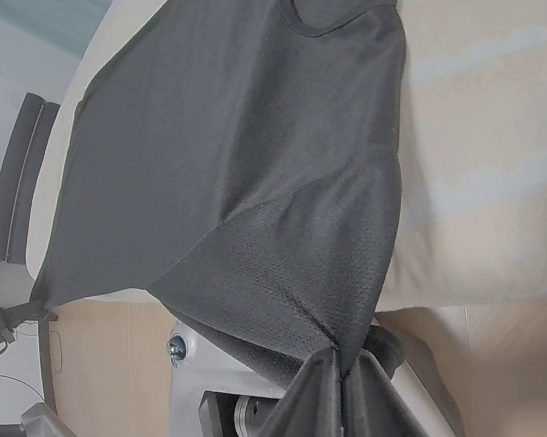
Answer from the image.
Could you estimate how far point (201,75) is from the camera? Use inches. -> 10.1
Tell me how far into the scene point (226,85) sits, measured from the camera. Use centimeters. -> 22.6
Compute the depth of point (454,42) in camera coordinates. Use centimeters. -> 12.6
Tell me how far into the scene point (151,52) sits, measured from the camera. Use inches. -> 13.9
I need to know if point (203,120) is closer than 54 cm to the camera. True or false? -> true
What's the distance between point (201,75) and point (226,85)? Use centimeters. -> 5.1
